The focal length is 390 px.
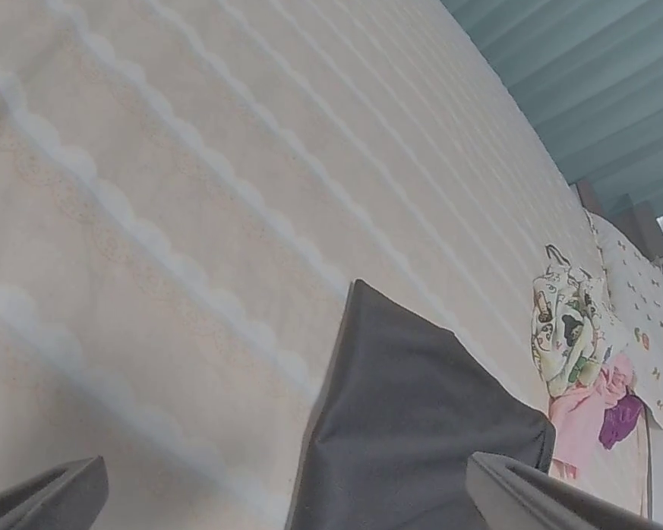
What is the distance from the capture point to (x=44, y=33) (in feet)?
0.592

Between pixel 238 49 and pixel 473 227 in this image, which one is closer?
pixel 238 49

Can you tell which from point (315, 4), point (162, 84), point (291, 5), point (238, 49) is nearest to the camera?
point (162, 84)

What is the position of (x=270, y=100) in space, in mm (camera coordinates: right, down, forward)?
(-47, -134, 304)

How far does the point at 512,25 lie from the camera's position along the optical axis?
1.290 metres

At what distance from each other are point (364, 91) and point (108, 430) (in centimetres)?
40.7

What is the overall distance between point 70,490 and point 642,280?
5.367ft

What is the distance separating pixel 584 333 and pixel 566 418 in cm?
12.0

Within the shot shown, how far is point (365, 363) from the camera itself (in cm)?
25.5

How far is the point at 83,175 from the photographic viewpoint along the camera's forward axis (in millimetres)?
177

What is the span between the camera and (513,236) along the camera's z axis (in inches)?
24.30

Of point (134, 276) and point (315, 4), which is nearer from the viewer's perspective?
point (134, 276)

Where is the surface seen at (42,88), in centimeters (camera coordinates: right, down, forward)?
(-15.7, -10.0, 17.2)

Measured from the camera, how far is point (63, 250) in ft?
0.521

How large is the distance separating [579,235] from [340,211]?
1.060 meters

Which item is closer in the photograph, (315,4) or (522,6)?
(315,4)

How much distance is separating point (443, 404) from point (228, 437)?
17.9cm

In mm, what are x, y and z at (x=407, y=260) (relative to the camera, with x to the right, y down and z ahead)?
(69, -4, 360)

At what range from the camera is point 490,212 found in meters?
0.575

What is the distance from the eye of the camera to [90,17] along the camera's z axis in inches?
8.16

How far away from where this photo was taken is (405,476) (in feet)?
0.790

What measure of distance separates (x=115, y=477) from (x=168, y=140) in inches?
7.39

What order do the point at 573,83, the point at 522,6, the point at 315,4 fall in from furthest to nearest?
the point at 573,83, the point at 522,6, the point at 315,4
